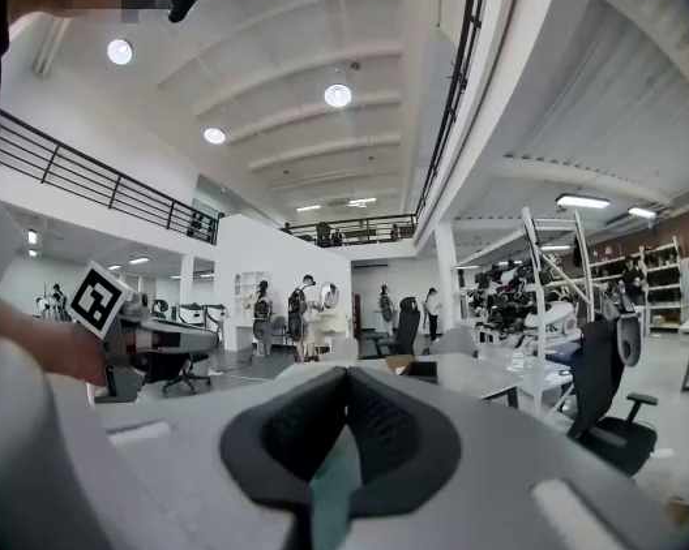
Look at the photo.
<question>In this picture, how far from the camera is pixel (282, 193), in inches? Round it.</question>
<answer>About 326 in</answer>
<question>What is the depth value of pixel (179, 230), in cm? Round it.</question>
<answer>About 445 cm</answer>
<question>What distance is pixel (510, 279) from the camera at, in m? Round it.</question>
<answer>About 1.47 m</answer>
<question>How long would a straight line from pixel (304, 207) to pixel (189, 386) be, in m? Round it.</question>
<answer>About 8.33 m</answer>
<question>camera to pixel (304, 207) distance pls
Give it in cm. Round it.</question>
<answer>About 888 cm</answer>
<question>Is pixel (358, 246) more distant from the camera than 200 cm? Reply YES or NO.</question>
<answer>YES</answer>
